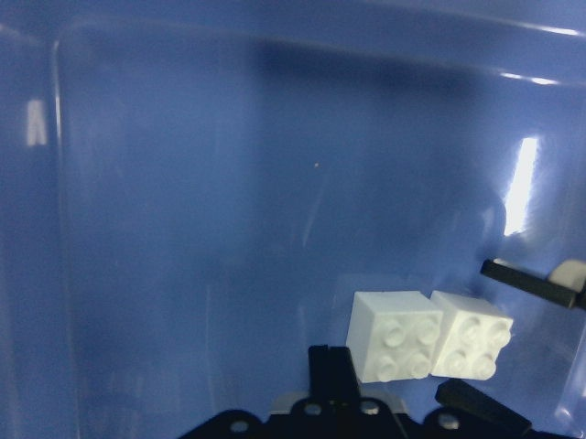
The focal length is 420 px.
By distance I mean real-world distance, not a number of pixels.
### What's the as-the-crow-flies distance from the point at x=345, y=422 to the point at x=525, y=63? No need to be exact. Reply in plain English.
The estimated distance from the point at x=525, y=63 to the point at x=345, y=422 is 151 mm.

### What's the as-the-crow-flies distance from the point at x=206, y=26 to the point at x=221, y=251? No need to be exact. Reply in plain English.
The estimated distance from the point at x=221, y=251 to the point at x=206, y=26 is 78 mm.

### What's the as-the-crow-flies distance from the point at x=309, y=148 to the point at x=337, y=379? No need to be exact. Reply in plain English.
The estimated distance from the point at x=337, y=379 to the point at x=309, y=148 is 82 mm.

